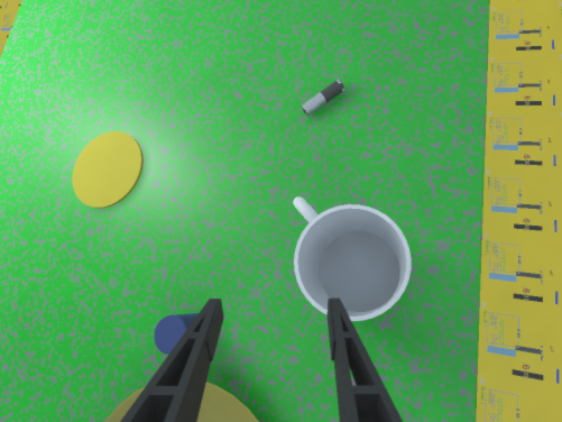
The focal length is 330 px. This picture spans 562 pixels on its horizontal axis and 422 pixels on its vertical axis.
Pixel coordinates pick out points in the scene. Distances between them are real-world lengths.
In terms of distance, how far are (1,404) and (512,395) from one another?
1.082 metres

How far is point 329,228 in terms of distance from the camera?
28.3 cm

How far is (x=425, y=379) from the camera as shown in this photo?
27.6 cm

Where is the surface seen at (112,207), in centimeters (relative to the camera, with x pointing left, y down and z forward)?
(20.7, -0.4, 42.5)

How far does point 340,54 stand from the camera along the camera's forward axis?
385 millimetres

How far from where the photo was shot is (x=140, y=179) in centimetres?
42.4

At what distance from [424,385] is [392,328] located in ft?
0.173

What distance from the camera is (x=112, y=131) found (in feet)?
1.485

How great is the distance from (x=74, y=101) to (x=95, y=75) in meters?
0.048

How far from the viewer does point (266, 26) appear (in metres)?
0.428

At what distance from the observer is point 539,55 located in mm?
1047

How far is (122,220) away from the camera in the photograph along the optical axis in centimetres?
41.6

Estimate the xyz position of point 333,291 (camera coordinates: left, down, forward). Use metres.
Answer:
(-0.053, 0.079, 0.314)

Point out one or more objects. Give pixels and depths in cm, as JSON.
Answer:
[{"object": "mug", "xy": [351, 259], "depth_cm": 31.7}, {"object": "cylinder", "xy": [172, 330], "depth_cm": 31.0}, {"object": "coaster", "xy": [108, 170], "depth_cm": 43.8}, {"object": "battery", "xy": [323, 97], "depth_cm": 36.2}]
